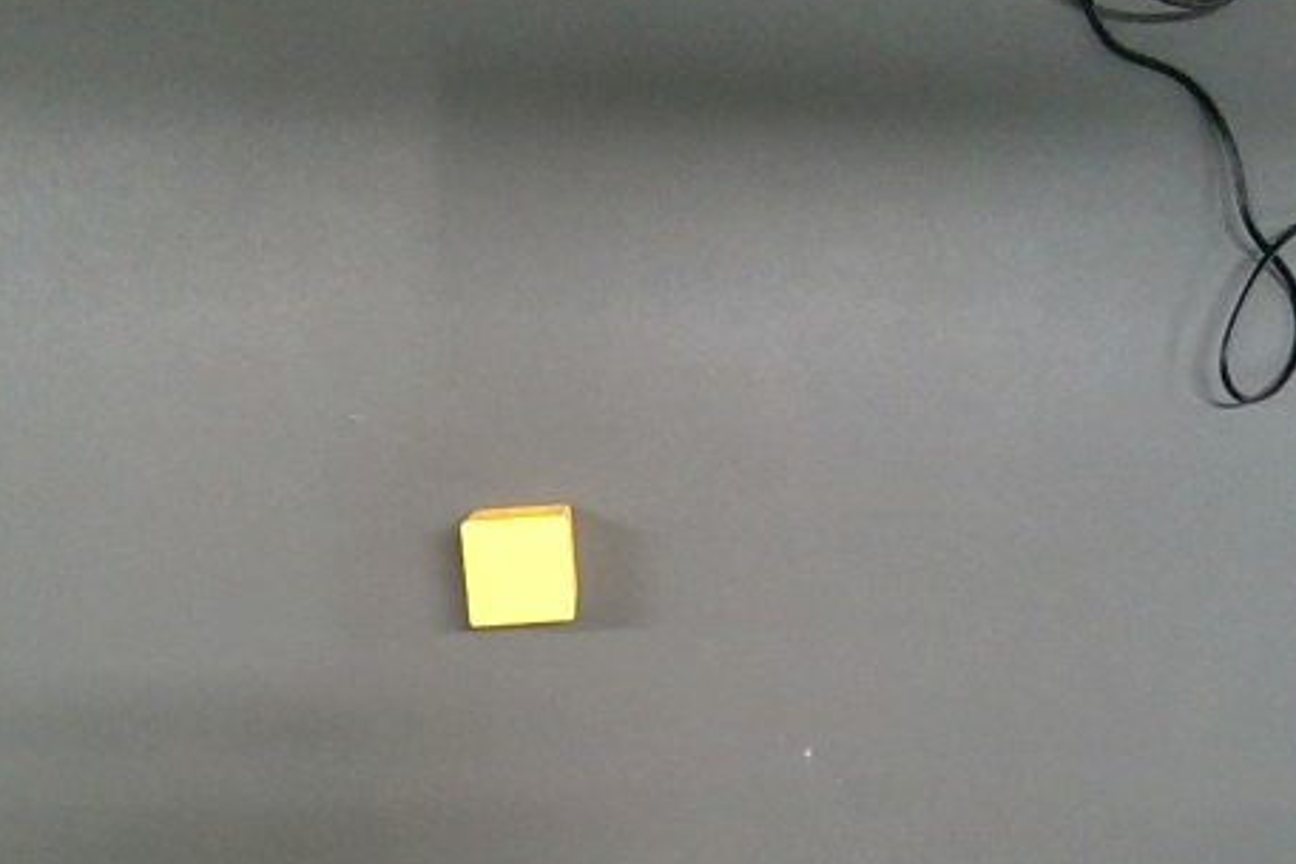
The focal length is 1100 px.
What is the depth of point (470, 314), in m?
0.541
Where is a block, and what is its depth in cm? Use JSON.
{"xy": [518, 547], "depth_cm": 51.5}
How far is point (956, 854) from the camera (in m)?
0.586
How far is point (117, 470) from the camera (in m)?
0.559
